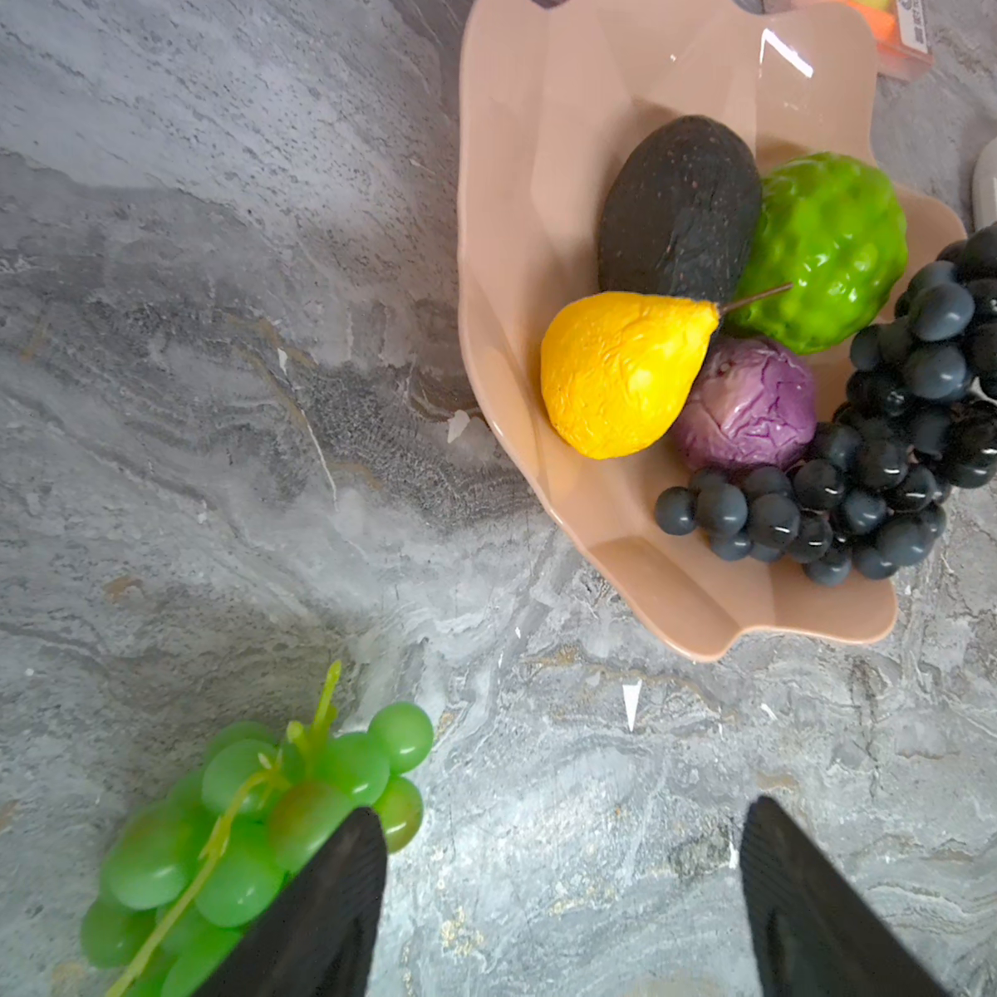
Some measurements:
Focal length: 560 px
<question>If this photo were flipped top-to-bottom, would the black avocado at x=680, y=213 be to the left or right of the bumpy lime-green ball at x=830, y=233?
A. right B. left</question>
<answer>B</answer>
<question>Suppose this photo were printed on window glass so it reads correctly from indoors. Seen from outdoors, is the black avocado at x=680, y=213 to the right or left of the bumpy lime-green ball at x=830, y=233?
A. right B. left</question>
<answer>A</answer>
